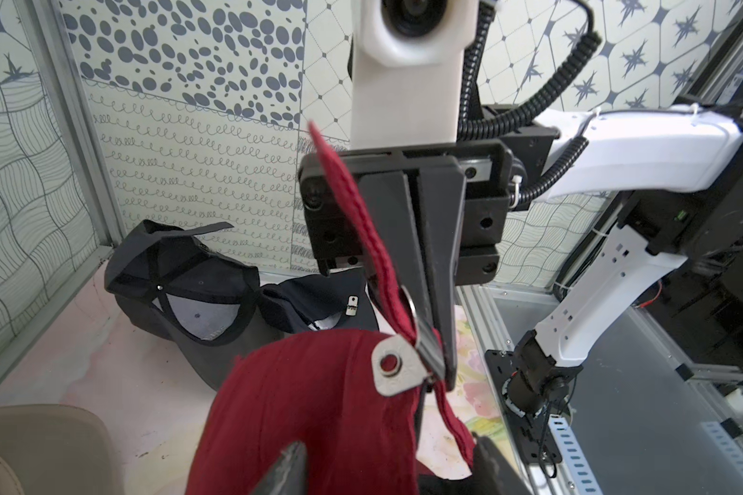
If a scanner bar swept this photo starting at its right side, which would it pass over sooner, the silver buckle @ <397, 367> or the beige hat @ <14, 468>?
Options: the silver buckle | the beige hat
the silver buckle
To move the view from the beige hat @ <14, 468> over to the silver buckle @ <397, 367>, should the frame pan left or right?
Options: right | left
right
